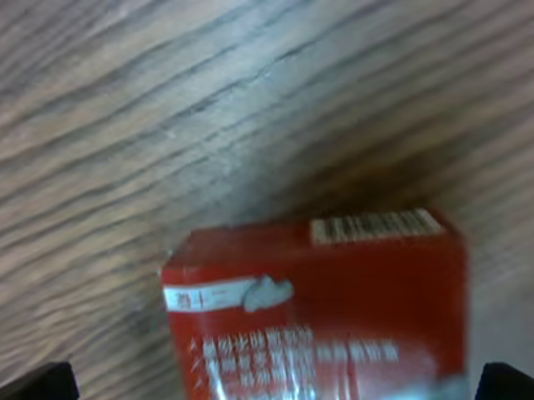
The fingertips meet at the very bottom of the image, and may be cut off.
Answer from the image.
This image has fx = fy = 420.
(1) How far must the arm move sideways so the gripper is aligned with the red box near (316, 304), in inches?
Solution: 0.4 in to the right
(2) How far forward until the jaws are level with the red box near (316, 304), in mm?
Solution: 10 mm
